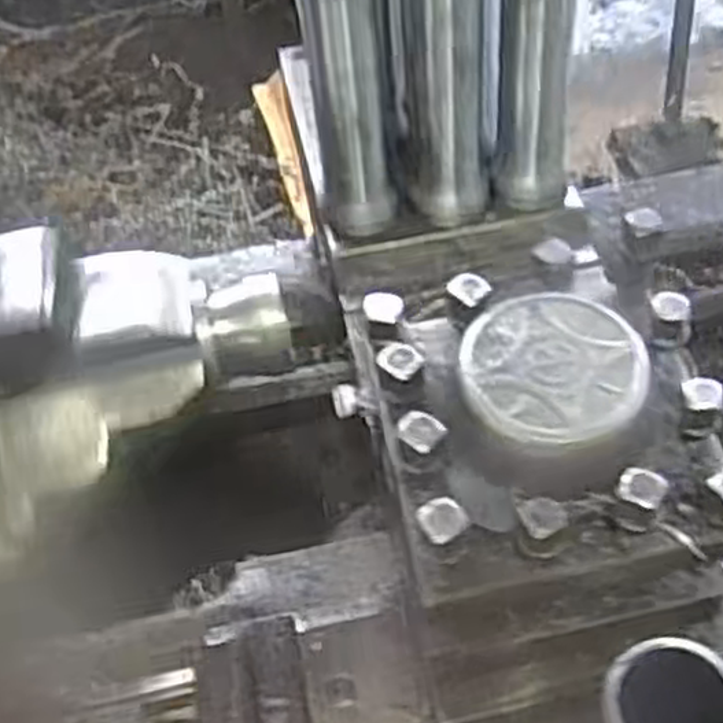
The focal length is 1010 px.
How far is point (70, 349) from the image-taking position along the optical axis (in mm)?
519

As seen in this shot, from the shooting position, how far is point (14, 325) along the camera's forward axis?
0.499 m

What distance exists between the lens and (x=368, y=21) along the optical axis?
0.601 m

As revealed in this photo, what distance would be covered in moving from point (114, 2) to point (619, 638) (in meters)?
2.203

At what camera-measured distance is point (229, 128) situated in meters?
2.069

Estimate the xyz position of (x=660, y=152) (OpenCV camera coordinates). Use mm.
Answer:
(247, -172, 814)

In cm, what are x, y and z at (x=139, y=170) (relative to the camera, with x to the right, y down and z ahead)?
(-39.2, -34.0, 186.7)

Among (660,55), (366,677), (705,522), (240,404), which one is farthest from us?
(660,55)

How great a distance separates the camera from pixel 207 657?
1.961 ft

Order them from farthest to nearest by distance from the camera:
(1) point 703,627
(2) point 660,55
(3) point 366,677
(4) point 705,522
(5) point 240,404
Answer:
(2) point 660,55 → (5) point 240,404 → (3) point 366,677 → (1) point 703,627 → (4) point 705,522

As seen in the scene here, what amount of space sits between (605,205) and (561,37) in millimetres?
182

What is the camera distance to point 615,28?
2.329m

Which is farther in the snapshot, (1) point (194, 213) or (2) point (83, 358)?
(1) point (194, 213)

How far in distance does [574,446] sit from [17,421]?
0.943 ft

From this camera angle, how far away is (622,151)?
835mm

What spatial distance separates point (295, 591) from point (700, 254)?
0.393m

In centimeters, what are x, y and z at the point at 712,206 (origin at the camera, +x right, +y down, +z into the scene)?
(27.7, -12.2, 77.2)

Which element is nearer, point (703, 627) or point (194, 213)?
point (703, 627)

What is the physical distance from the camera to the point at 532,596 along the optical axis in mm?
487

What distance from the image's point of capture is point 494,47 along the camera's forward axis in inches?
24.78

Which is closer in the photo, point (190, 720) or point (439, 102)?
point (190, 720)

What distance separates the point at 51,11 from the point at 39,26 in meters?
0.045

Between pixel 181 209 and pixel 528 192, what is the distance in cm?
113.3
